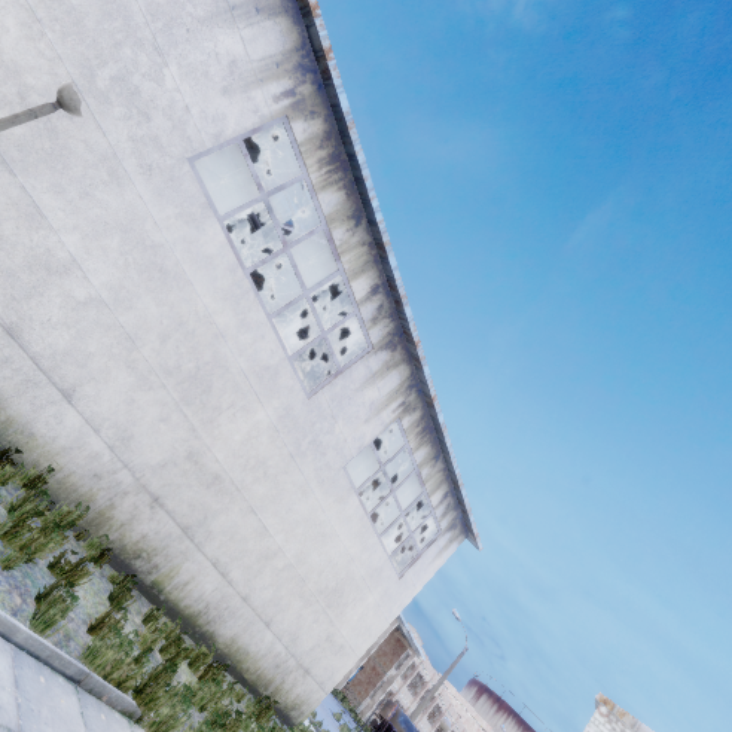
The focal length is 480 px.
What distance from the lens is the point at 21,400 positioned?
7525 mm

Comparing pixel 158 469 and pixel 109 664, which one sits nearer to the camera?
pixel 109 664

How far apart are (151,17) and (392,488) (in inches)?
475

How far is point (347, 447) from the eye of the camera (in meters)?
12.3

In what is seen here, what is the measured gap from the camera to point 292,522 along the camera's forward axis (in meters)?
12.0

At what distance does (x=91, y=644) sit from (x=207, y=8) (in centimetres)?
914

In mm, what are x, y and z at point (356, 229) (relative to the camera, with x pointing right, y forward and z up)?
(-228, 10322, 3029)

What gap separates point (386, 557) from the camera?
14888 millimetres

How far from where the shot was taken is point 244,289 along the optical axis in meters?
9.18

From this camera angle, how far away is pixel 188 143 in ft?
25.3

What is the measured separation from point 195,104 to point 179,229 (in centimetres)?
205

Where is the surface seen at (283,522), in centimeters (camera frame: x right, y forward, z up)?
(-200, 1180, -373)

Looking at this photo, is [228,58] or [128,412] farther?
[128,412]

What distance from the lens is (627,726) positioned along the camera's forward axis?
26009mm

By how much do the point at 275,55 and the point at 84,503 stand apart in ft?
28.2

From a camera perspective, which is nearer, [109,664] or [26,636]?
[26,636]

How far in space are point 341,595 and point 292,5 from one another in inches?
562

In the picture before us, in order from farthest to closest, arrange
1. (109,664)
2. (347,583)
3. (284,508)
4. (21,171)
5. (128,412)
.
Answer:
(347,583) → (284,508) → (128,412) → (21,171) → (109,664)

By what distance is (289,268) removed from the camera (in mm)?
17528

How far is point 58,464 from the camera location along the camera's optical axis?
8097 mm

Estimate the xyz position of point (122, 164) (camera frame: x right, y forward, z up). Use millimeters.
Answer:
(-3788, 7243, 3148)

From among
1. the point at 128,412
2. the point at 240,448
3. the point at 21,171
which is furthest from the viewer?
the point at 240,448

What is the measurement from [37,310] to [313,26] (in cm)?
657
